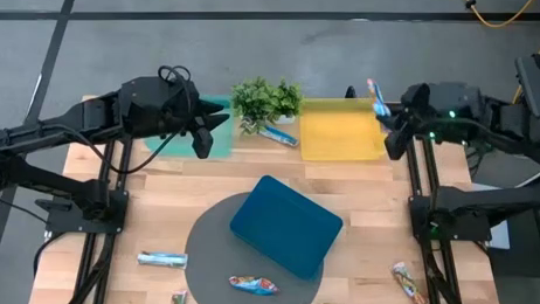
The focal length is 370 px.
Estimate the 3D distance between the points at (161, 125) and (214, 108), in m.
0.13
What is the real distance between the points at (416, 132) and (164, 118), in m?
0.48
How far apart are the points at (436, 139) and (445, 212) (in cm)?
28.6
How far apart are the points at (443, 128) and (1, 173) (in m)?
0.81
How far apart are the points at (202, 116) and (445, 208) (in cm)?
62.1
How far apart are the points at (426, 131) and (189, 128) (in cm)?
45.0
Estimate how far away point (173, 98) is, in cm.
68.0
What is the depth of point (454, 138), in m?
0.67
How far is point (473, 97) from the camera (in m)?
0.59
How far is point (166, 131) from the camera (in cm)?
69.7
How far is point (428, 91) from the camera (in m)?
0.69
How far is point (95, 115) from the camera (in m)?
0.63
